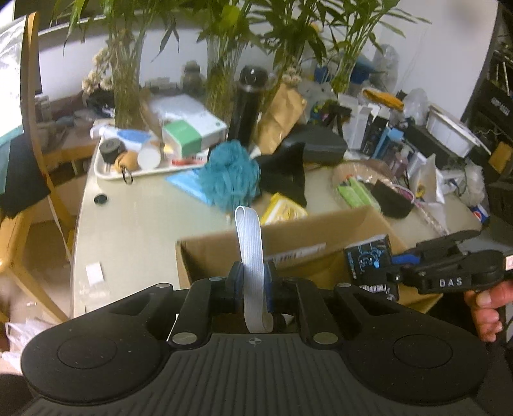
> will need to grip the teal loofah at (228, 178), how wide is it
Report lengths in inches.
4.4
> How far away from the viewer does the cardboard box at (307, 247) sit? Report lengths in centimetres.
29.7
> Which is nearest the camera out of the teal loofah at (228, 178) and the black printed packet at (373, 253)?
black printed packet
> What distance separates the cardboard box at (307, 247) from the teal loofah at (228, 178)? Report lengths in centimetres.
19.6
